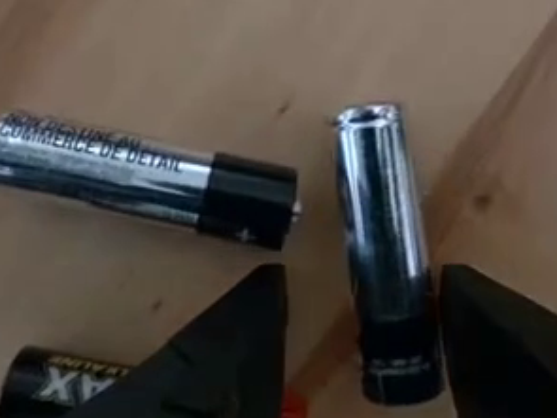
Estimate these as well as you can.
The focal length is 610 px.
From the lens, the silvery battery at (382, 250) is about 9.4cm away.
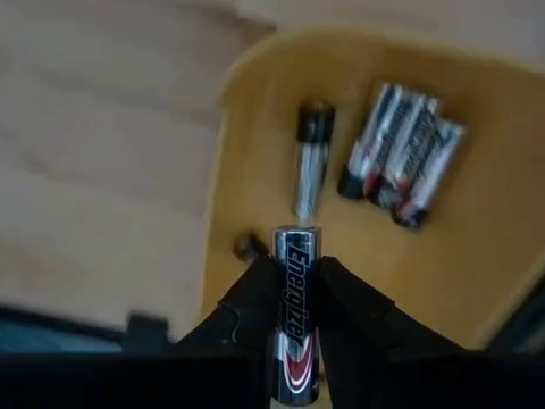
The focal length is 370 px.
From the lens, the silver battery at (293, 307) is about 9.5cm away.
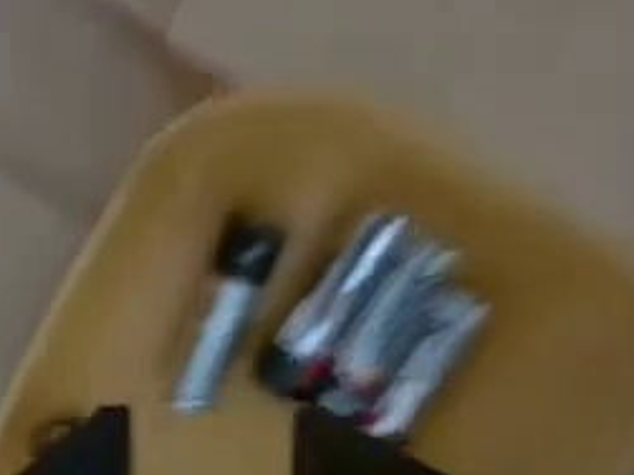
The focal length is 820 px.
From the lens, the yellow bin at (587, 375) is about 17.6cm away.
